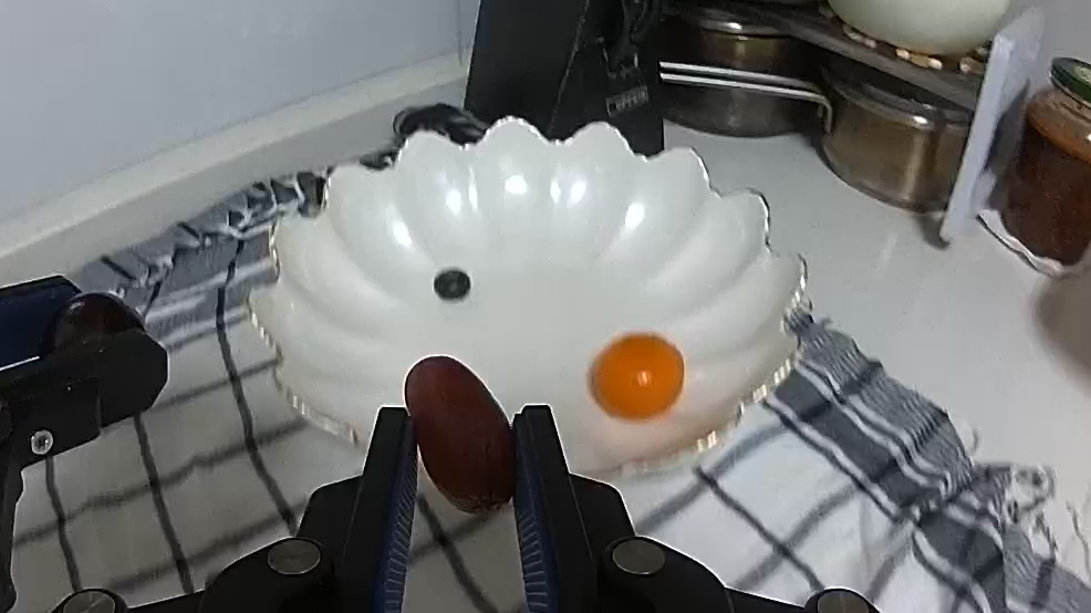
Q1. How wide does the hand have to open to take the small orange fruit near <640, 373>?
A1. ~4.5 centimeters

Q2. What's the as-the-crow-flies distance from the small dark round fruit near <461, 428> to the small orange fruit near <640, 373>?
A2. ~21.2 centimeters

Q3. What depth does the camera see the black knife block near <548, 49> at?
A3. ~45.9 centimeters

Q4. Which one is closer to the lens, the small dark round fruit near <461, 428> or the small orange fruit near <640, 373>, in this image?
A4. The small dark round fruit

